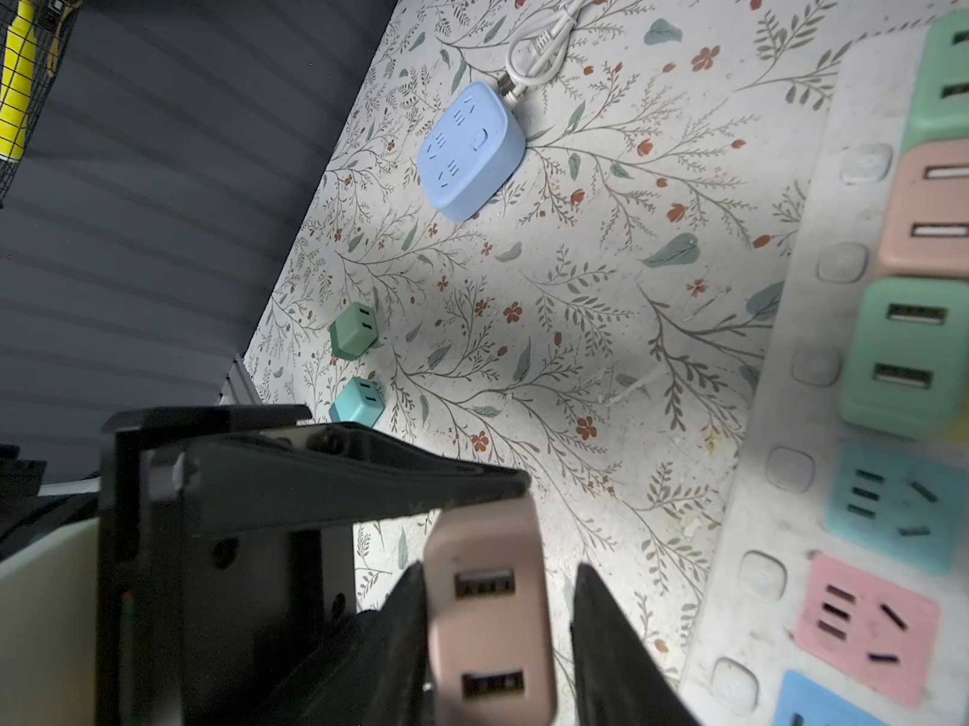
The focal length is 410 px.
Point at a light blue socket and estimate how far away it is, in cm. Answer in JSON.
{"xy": [897, 497], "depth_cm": 14.6}
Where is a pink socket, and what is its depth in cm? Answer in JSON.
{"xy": [864, 618], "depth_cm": 14.4}
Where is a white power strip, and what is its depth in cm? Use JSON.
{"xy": [777, 402], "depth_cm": 17.4}
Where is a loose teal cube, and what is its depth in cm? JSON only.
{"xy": [356, 398], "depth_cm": 38.6}
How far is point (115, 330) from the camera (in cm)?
55.8
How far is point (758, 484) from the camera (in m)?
0.17
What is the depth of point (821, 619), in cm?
15.1
